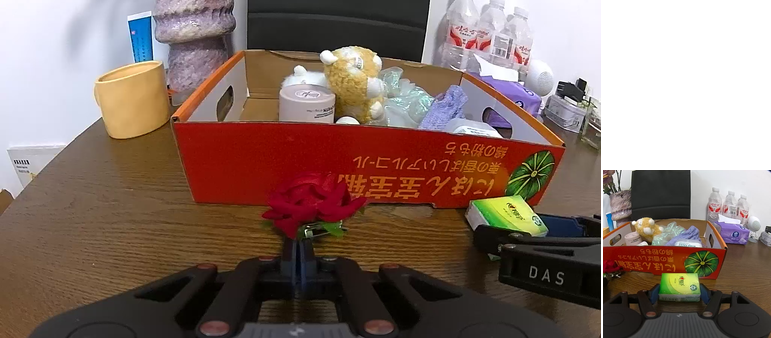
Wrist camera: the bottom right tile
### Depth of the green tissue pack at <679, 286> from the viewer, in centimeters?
12.9 cm

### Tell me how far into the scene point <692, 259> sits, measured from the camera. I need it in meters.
0.159 m

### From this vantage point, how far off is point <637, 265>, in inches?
6.9 in

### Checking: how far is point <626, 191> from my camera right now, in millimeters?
319 mm

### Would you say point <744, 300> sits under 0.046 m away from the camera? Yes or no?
No

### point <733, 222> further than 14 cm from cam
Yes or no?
Yes

